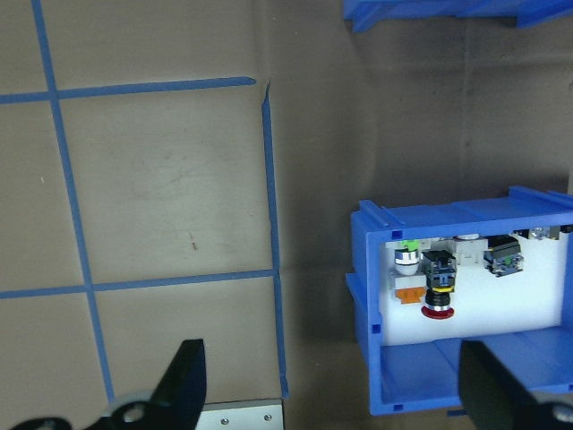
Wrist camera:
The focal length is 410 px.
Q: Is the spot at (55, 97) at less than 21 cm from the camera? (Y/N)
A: N
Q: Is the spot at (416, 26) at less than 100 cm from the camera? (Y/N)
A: Y
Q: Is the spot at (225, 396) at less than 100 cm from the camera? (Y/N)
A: Y
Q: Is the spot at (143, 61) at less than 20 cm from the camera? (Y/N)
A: N
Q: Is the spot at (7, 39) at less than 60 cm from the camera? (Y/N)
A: Y
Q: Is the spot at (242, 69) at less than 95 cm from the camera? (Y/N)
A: Y
